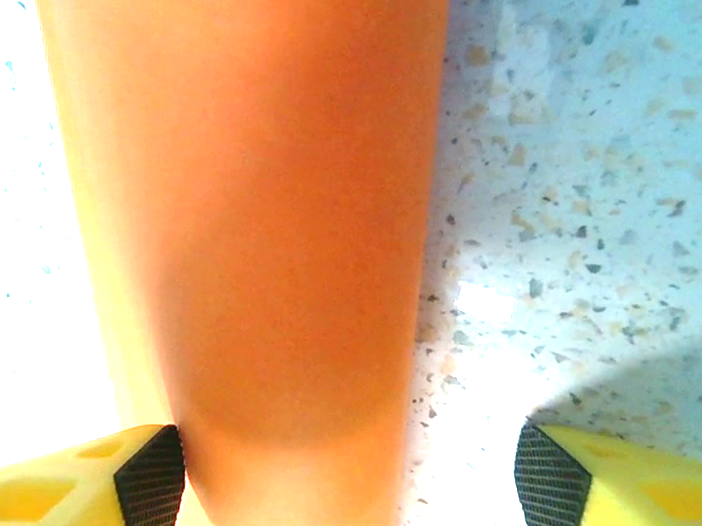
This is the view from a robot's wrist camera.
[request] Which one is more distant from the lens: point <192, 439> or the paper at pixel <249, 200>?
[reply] point <192, 439>
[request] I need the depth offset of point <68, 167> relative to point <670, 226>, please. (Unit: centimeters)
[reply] approx. 4.1 cm
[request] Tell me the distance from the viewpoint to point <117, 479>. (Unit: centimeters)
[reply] approx. 6.9 cm
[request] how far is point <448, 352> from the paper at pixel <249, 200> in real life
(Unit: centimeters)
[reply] approx. 4.7 cm
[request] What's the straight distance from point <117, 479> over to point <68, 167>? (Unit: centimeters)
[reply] approx. 7.1 cm
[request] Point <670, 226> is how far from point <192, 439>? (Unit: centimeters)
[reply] approx. 8.2 cm
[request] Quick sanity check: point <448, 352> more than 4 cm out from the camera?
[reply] yes
